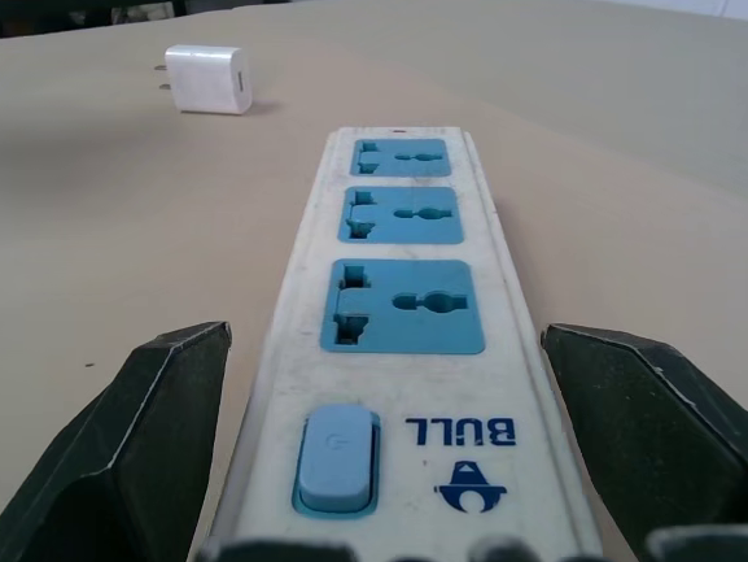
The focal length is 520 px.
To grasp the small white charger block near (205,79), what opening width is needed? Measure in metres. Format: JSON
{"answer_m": 0.05}
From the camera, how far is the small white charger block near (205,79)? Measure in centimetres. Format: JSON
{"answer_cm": 29}
